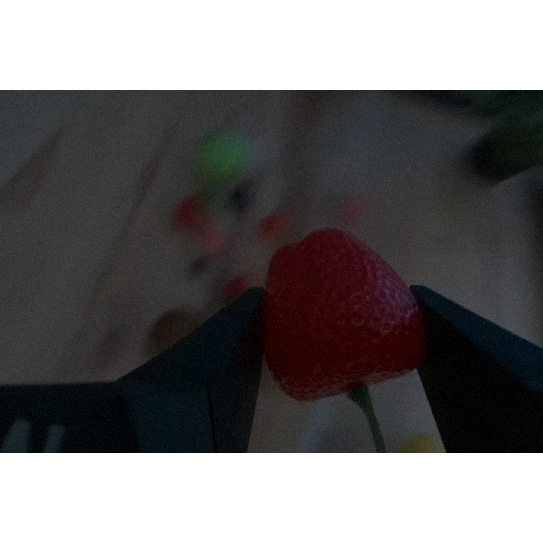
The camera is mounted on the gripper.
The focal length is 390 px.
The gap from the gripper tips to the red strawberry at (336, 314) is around 0.9 inches.
